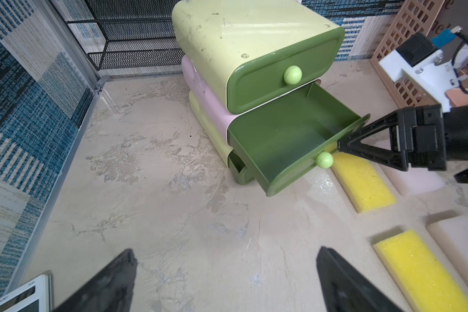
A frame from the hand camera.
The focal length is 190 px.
Operator: What forward advance puts the fingertips level with the yellow sponge at pixel <439, 301>, in centimetres?
Robot: 8.4 centimetres
Operator: What's the distance from the claw tips to the drawer at pixel <255, 84>, in centimetres?
Robot: 19.5 centimetres
Operator: how far is the yellow sponge at pixel <439, 301> off the gripper centerline, left or right, in centimetres?
Robot: 29.6 centimetres to the right
